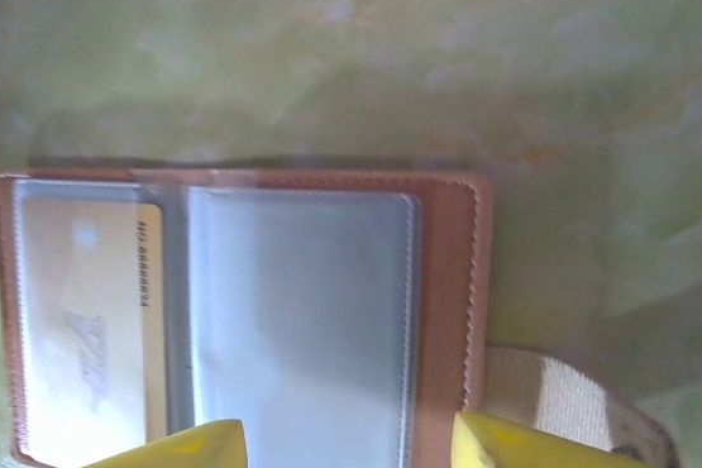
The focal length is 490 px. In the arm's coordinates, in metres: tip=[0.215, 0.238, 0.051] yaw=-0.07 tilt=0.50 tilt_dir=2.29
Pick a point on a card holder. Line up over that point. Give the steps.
Card holder: at (319, 296)
Going straight down, the gripper lands at: (397, 376)
Error right in the picture ≈ -0.019 m
Error up in the picture ≈ 0.021 m
Picture right, in the arm's axes = (cos(yaw), sin(yaw)) = (cos(-0.07), sin(-0.07)) = (0.998, -0.070)
Picture up, in the arm's axes = (-sin(yaw), cos(yaw)) = (0.070, 0.998)
Move = error right × picture right + error up × picture up = -0.019 × (0.998, -0.070) + 0.021 × (0.070, 0.998) = (-0.017, 0.022) m
New position = tip + move = (0.215, 0.238) + (-0.017, 0.022) = (0.198, 0.260) m
Length of the move = √((-0.017)² + 0.022²) = 0.028 m
Lined up already (within 0.02 m)? 0.028 ≥ 0.02, so no
